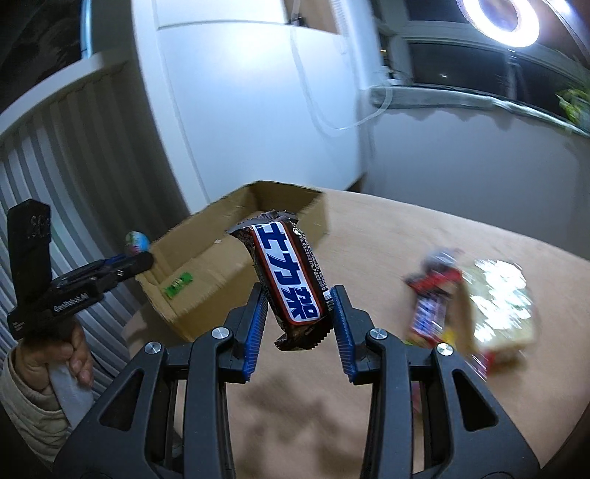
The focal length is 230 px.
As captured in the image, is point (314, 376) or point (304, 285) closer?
point (304, 285)

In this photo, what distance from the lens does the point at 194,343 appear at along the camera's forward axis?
6.9cm

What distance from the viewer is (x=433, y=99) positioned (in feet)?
1.674

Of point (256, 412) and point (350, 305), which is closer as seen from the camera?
point (350, 305)

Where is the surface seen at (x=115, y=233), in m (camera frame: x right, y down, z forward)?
(-0.355, 0.001, 0.342)

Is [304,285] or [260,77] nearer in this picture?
[304,285]

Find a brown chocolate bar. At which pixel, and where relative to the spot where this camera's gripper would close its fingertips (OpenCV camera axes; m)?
[291, 276], offset (-0.004, -0.016, -0.024)

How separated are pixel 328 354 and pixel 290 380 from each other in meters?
0.042

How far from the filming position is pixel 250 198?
0.405m

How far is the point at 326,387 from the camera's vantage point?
157 millimetres

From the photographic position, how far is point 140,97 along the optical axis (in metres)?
0.233

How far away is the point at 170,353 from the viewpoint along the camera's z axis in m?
0.067

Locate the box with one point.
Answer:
(207, 290)

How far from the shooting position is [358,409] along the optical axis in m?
0.135

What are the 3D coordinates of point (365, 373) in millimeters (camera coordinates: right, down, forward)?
(23, 46, 62)

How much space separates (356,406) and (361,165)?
78.4 centimetres

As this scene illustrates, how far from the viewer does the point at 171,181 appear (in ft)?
1.014

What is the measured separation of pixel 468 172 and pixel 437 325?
0.639 m

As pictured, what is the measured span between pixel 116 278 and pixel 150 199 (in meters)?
0.300

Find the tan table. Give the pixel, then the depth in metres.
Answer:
(368, 240), 0.305 metres
